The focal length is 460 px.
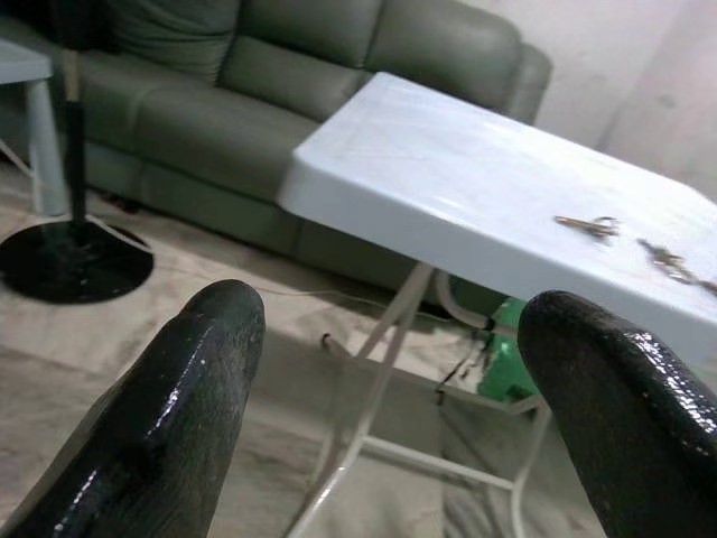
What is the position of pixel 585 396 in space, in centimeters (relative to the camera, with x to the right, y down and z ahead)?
(3.7, 2.2, 7.7)

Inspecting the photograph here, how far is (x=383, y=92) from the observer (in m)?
0.708

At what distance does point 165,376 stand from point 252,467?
914 mm

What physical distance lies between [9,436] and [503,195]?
904 mm

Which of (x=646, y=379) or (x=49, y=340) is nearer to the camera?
(x=646, y=379)

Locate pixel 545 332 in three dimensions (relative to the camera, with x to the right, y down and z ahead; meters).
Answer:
(0.036, 0.013, 0.092)

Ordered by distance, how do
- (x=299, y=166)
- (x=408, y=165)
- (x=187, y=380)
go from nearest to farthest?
(x=187, y=380)
(x=299, y=166)
(x=408, y=165)

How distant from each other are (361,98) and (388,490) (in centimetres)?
74.8

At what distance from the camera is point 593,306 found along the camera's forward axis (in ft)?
0.282

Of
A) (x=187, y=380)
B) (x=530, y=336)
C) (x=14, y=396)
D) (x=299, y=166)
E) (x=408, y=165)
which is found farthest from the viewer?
(x=14, y=396)

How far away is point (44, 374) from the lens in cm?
88.0

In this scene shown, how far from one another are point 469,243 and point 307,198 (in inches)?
4.96

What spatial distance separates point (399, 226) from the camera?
0.340 m

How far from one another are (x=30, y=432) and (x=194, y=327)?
3.164 ft

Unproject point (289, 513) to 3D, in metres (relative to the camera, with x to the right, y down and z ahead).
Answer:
(-0.140, 0.454, 0.829)

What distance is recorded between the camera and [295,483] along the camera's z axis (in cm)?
87.7

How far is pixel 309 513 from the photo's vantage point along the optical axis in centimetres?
79.3

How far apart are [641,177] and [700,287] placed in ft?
1.608

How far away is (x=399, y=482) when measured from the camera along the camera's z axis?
0.942 metres

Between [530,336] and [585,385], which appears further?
[530,336]

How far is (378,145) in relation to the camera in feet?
1.482

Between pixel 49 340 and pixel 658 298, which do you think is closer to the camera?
pixel 658 298

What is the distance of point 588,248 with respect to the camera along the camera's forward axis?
1.352 ft
